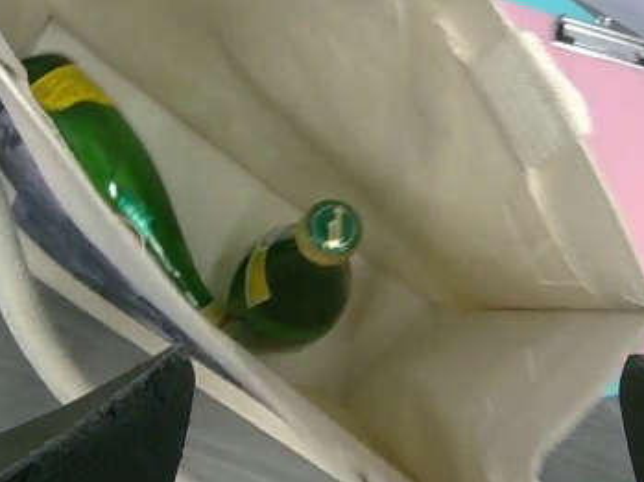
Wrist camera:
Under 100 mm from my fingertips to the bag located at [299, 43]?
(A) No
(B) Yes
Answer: A
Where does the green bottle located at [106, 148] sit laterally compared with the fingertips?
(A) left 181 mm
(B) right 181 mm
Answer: A
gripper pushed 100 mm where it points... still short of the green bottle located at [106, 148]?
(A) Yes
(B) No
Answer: A
